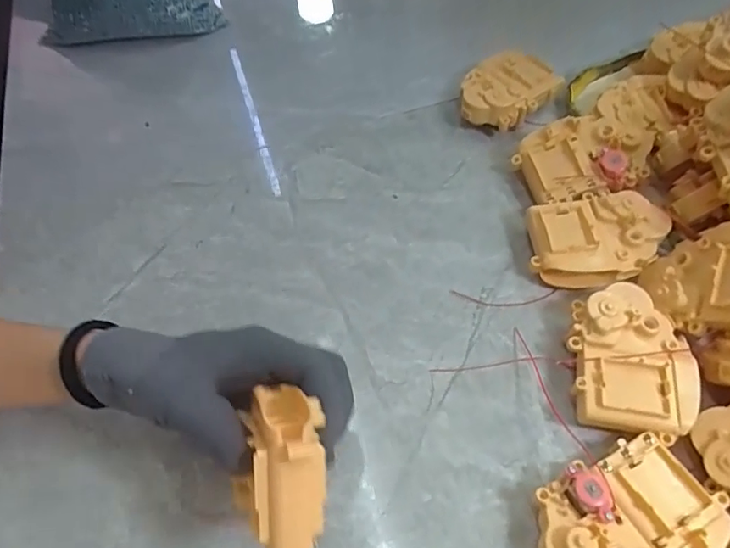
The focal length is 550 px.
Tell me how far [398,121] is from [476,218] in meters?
0.137

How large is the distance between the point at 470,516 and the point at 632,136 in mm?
313

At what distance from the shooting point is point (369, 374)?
381 mm

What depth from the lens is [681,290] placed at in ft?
1.204

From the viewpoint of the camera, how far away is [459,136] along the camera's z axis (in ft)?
1.697

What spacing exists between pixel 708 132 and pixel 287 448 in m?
0.358

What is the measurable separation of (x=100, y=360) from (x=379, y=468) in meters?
0.178

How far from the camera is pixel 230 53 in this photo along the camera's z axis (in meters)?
0.677

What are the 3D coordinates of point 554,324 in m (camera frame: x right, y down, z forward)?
(0.139, 0.037, 0.400)

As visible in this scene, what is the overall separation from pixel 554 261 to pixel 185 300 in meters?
0.281

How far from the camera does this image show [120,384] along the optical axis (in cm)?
27.2

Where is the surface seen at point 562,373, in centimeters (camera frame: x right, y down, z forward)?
(13.6, 6.8, 37.4)

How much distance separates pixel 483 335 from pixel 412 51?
50.0 centimetres

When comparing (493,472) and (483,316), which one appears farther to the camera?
(483,316)

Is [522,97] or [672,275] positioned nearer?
[672,275]

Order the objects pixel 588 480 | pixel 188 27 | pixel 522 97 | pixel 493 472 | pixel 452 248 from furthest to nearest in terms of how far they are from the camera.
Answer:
1. pixel 188 27
2. pixel 522 97
3. pixel 452 248
4. pixel 493 472
5. pixel 588 480

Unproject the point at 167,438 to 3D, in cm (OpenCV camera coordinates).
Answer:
(-13.0, 10.8, 35.7)

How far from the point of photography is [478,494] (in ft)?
1.098

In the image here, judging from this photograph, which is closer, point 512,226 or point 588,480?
point 588,480

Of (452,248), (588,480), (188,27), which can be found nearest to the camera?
(588,480)

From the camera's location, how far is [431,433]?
1.175 feet

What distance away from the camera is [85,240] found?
1.581 ft

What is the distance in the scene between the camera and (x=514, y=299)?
1.356 ft
